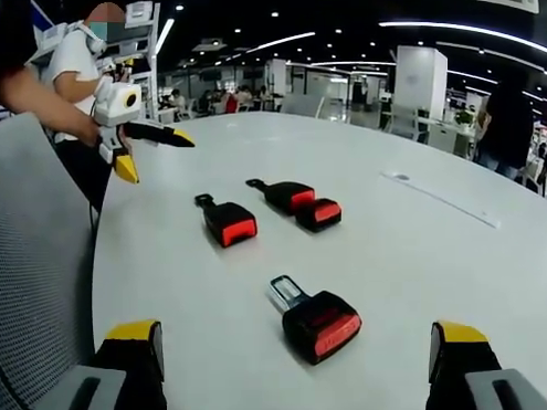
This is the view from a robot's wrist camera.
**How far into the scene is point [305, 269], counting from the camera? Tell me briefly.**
That's 0.239 meters.

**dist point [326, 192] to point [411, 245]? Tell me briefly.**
About 0.185 meters.

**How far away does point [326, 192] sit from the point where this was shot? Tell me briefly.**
Looks like 0.412 meters.

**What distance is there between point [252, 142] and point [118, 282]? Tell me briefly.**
It's about 0.664 meters.

